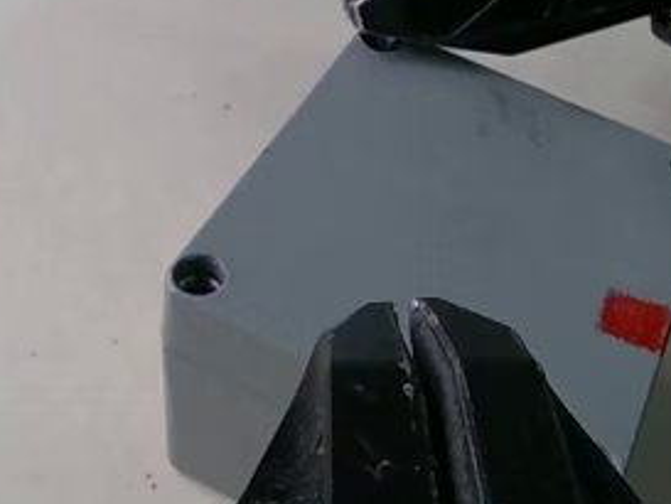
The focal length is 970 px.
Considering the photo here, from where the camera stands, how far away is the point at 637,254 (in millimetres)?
148

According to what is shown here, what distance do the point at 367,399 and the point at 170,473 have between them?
117mm

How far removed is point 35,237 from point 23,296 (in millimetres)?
16

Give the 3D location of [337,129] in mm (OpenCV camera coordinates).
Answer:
(0, -20, 163)

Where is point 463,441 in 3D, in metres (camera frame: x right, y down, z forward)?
(0.009, 0.014, 0.071)

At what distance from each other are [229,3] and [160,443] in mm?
134

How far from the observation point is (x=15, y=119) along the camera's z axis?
9.11 inches

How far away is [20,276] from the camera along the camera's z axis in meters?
0.204

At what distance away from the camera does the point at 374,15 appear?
0.172 metres

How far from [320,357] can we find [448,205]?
0.241ft

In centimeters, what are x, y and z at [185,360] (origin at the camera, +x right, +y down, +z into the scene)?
(-2.3, 1.7, 15.0)

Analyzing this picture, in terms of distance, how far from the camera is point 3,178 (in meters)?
0.220

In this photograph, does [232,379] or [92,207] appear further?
[92,207]

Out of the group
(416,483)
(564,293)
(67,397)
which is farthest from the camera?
(67,397)

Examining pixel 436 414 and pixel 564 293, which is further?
pixel 564 293

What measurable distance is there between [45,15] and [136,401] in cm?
11.8

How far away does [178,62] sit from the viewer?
0.825 ft

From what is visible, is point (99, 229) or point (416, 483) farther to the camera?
point (99, 229)

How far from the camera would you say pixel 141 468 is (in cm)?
18.2

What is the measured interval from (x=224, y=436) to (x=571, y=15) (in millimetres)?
96

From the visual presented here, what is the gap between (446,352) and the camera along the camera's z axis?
0.081 m

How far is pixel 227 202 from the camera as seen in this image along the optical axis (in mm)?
150

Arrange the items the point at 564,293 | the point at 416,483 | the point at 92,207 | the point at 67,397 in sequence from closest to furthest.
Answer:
the point at 416,483, the point at 564,293, the point at 67,397, the point at 92,207
